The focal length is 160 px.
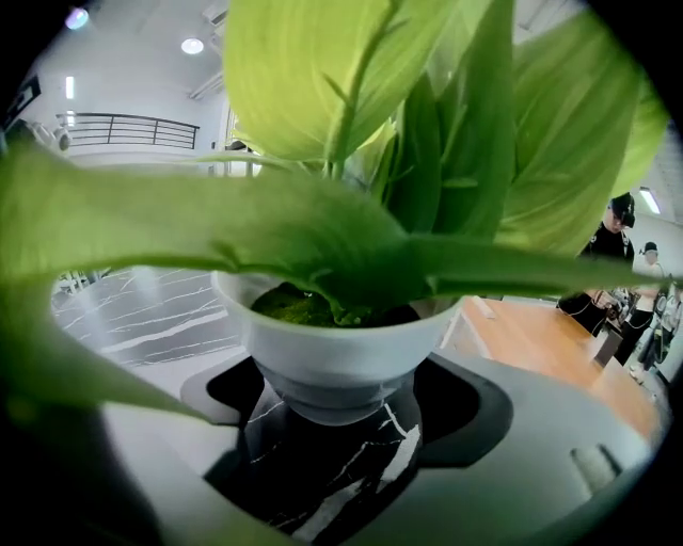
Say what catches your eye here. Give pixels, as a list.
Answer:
- white pot [336,357]

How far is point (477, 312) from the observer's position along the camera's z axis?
64.3 cm

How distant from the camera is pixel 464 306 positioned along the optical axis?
0.729 metres
